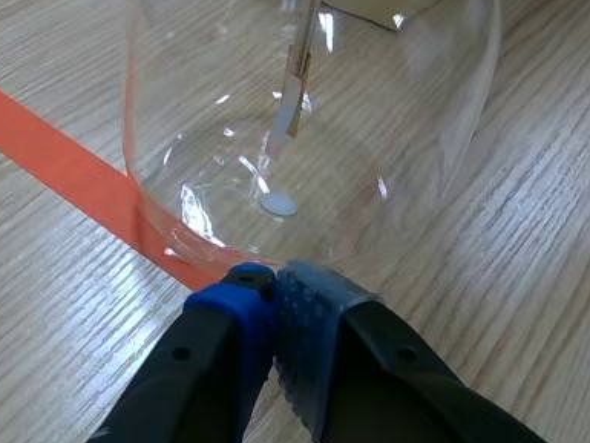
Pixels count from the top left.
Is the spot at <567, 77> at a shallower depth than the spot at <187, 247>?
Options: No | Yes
No
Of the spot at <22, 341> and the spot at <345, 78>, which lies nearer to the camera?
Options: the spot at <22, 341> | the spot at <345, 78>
the spot at <22, 341>
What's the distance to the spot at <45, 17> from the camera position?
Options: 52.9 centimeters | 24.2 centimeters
24.2 centimeters
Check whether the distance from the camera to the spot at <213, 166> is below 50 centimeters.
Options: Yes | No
Yes
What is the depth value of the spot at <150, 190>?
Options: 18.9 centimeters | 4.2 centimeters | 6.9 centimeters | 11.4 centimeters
18.9 centimeters
